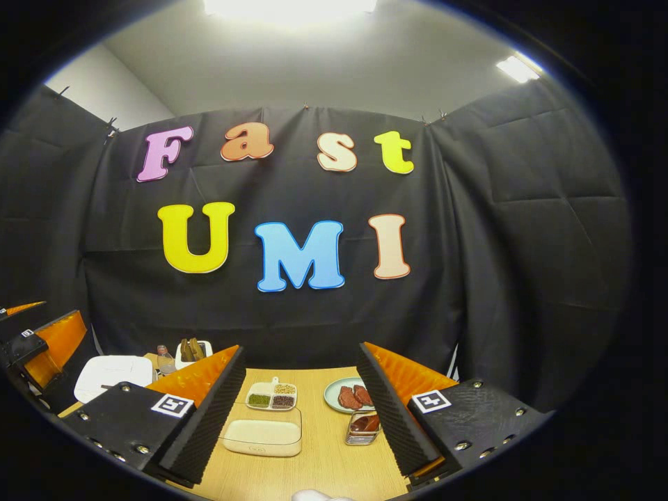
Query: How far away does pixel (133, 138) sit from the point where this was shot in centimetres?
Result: about 67.6 centimetres
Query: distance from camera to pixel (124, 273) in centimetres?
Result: about 65.3 centimetres
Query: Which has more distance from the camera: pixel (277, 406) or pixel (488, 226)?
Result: pixel (488, 226)
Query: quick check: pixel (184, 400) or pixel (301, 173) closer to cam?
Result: pixel (184, 400)
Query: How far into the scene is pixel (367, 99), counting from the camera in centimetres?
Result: about 131.6 centimetres
